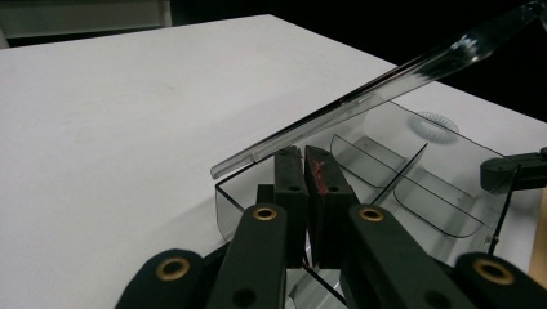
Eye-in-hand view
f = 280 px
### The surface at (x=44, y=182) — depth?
184 mm

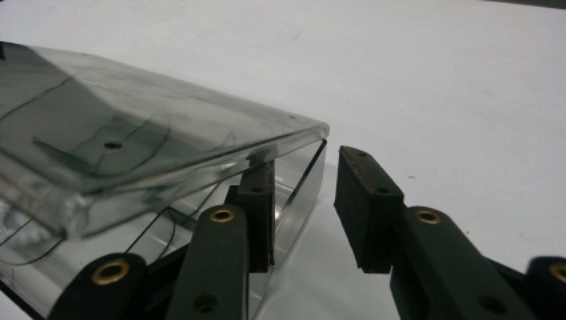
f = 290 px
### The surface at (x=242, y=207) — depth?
76 mm

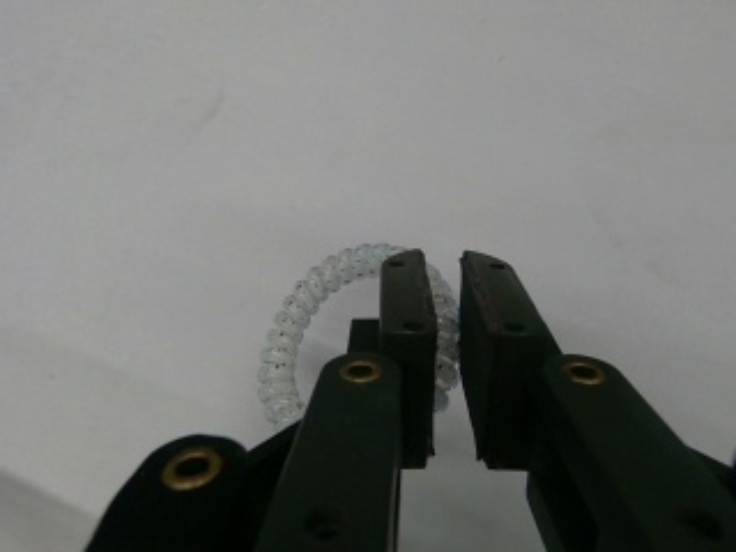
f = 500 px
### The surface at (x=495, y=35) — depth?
233 mm

